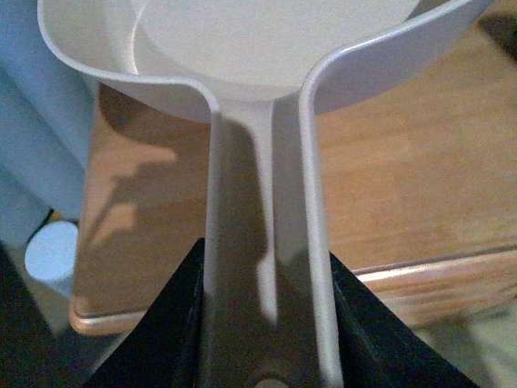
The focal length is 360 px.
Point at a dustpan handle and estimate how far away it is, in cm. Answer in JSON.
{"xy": [269, 324], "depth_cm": 8.8}
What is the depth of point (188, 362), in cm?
6.6
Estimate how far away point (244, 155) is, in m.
0.102
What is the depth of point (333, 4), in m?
0.174
